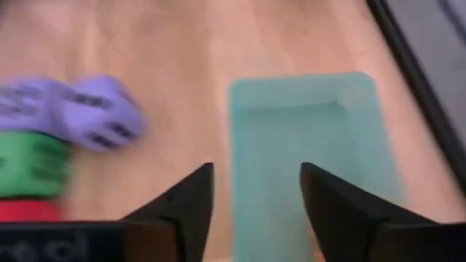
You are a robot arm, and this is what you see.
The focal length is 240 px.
> If you listed the objects in the order a Hebrew reader scans a line, which comes first, the red die at <18, 210> or the purple die at <104, 119>?
The purple die.
> Turning the picture a quarter turn counterclockwise, is the purple die at <104, 119> then below or above the red die at <18, 210>?
Above.
